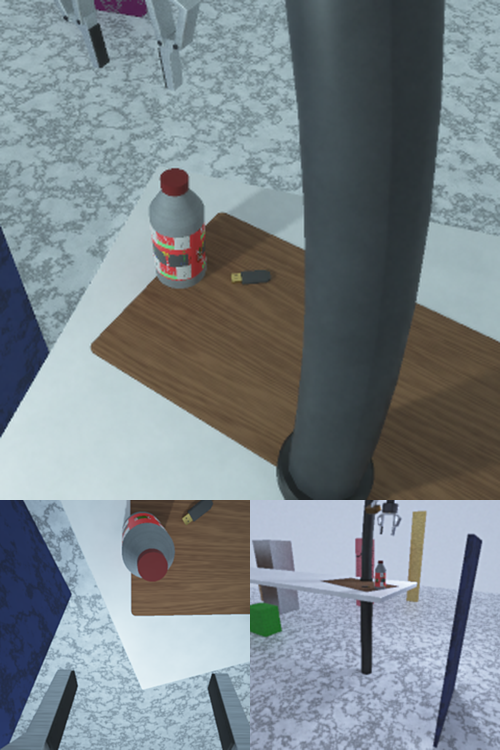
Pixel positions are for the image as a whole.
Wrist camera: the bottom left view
(1) From the jaws, how far left or right is the USB stick (inches)?
Solution: right 2.9 inches
(2) Distance, please: fingertips to the bottle. (Unit: inches)
Solution: 5.9 inches
(3) If we only count the gripper's forward direction, how far is the USB stick from the fingertips (inches)?
Solution: 10.8 inches
